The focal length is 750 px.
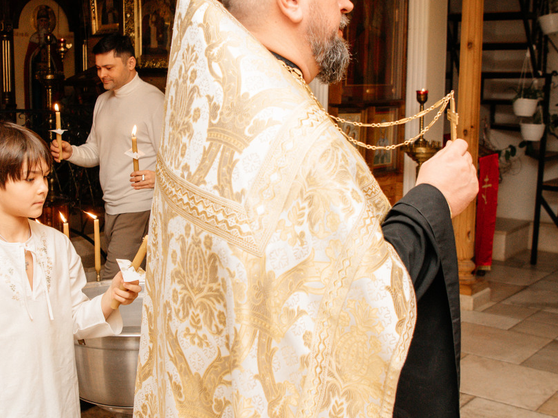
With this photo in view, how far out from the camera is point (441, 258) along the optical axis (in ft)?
4.47

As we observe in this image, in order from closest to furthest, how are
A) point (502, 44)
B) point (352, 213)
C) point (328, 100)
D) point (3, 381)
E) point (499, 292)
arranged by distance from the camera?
1. point (352, 213)
2. point (3, 381)
3. point (328, 100)
4. point (499, 292)
5. point (502, 44)

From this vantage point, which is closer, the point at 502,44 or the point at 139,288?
the point at 139,288

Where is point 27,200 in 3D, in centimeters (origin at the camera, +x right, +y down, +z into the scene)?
(-69, -2, 200)

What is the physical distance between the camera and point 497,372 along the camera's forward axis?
5.16 metres

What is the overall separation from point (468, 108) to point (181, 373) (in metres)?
5.61

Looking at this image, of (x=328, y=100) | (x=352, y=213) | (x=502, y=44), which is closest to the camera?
(x=352, y=213)

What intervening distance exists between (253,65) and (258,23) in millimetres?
200

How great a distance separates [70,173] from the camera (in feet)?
23.8

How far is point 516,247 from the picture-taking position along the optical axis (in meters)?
9.00

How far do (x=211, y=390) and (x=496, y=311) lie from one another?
18.7 ft

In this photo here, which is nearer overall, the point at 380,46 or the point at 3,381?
the point at 3,381

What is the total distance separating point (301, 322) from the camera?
120 centimetres

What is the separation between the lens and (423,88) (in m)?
6.41

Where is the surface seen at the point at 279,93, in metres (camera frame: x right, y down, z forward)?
(0.00, -0.19, 1.26)

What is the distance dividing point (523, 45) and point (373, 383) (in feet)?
26.4

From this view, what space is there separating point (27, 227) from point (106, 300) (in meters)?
0.31

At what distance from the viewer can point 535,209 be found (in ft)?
28.3

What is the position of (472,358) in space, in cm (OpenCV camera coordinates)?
(130, 102, 539)

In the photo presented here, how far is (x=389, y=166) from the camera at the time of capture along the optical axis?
20.9 ft

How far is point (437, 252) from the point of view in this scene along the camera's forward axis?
1350 mm

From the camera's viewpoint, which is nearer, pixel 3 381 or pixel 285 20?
pixel 285 20

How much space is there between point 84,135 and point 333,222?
272 inches
